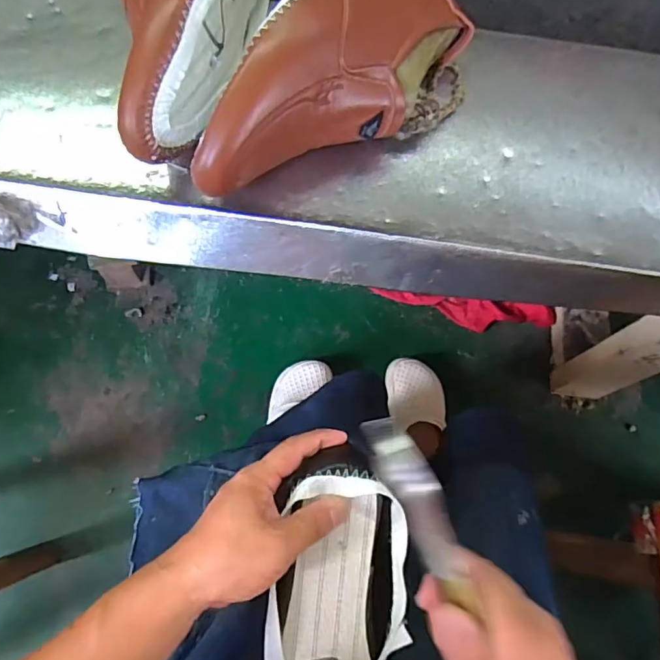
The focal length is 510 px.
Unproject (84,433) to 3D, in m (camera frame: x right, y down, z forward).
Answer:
(-0.487, 0.205, 0.989)

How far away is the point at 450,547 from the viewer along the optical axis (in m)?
0.280

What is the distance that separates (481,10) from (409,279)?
0.326m

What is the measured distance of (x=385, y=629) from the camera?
0.366m

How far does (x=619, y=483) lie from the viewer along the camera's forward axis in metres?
1.054

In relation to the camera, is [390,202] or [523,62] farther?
[523,62]

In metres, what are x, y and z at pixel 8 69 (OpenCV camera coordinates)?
(-0.267, -0.215, 0.422)

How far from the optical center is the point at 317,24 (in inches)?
13.19

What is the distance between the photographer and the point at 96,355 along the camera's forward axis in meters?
1.059

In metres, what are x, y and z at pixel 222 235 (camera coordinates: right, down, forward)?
(-0.083, -0.072, 0.393)

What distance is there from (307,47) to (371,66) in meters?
0.050

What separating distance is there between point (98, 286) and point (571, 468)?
107.2cm

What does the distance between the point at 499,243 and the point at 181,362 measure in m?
0.810

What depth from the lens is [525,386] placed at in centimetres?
110.2

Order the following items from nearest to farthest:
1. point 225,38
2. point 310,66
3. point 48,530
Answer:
point 310,66 → point 225,38 → point 48,530

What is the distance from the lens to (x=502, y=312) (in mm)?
1118

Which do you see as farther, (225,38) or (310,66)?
(225,38)

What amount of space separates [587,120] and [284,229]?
270mm

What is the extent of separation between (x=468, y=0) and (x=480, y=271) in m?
0.329

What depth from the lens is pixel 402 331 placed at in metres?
1.137

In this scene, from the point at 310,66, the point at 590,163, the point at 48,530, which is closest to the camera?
the point at 310,66

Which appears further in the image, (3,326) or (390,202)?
(3,326)

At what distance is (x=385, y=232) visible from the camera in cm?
38.5
